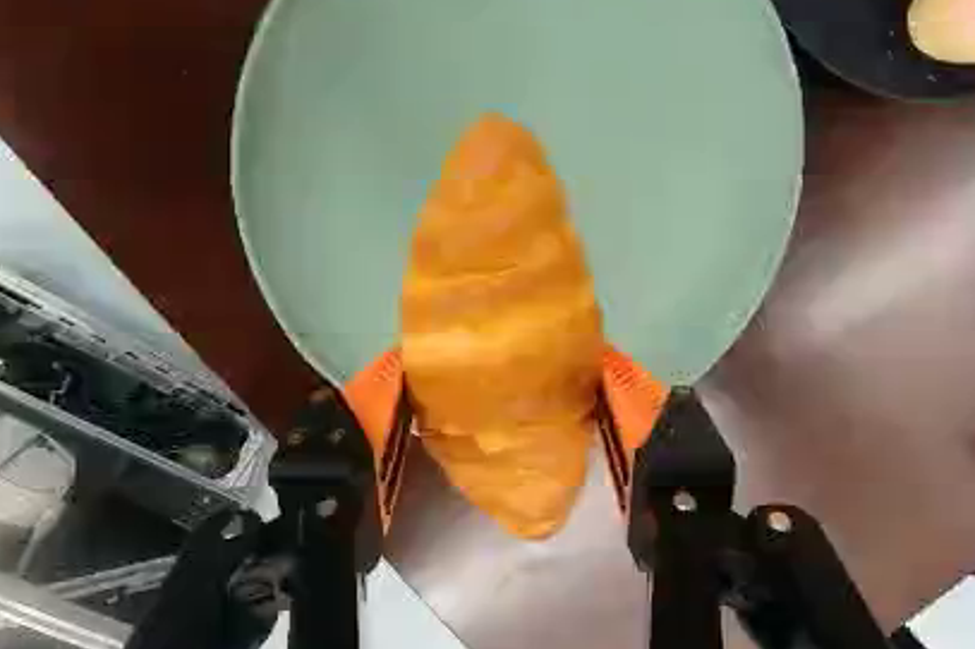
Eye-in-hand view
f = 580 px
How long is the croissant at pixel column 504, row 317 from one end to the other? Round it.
About 12 centimetres
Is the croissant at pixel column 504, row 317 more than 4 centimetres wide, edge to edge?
Yes
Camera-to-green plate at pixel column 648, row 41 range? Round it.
About 26 centimetres
